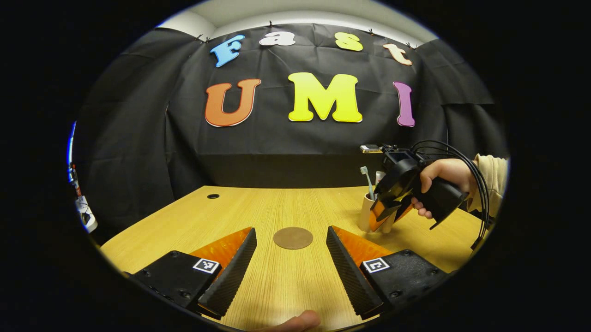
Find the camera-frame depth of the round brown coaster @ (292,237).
29.0 centimeters

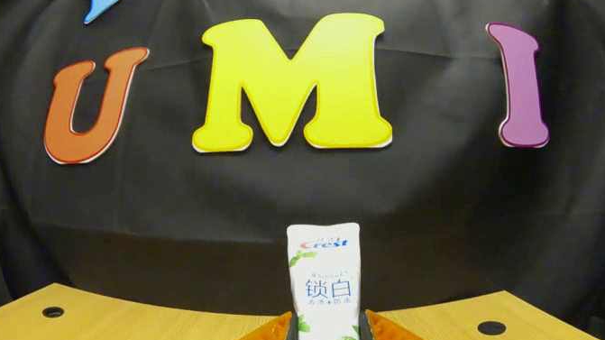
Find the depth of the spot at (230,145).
46.1 centimeters

